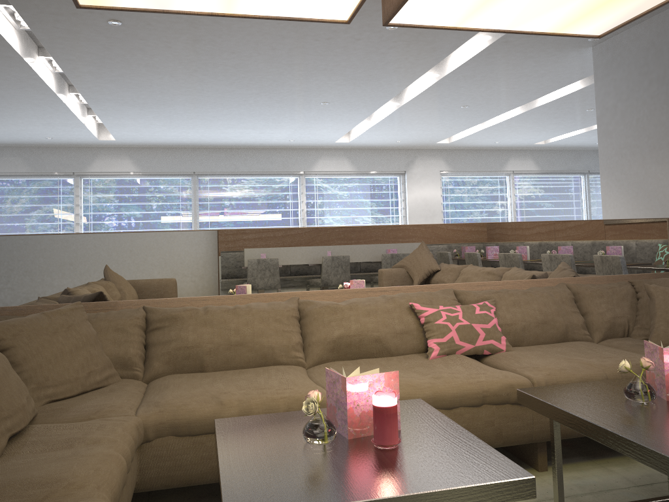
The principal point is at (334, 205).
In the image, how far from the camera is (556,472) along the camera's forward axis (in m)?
1.86

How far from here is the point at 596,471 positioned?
226 centimetres

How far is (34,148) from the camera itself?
8637 mm

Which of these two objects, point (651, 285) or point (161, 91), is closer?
point (651, 285)

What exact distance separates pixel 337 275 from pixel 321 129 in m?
5.30

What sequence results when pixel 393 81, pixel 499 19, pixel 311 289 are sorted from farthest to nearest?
1. pixel 393 81
2. pixel 311 289
3. pixel 499 19

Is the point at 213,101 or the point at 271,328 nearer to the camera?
the point at 271,328

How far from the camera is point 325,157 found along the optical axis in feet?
31.7

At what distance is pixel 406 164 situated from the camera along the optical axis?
998 cm

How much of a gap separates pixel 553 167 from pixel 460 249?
27.2 ft

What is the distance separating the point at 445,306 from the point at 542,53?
125 inches

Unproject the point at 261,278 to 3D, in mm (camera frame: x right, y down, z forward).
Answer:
(-364, 360, 2863)

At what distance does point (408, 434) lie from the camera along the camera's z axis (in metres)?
1.53

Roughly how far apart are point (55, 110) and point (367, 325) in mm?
5295

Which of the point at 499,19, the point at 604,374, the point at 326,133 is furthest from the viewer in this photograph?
the point at 326,133

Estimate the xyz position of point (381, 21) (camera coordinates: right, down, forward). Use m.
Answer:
(0.34, -1.32, 4.15)

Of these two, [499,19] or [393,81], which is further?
[393,81]

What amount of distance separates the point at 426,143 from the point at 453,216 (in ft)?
5.14

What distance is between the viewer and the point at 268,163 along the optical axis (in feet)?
30.9

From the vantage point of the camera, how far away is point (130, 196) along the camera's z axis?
29.7 feet

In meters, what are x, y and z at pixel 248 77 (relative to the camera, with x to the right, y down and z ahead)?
(-0.81, -1.20, 5.43)

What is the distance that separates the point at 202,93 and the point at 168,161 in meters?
3.41

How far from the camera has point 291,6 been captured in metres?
2.39
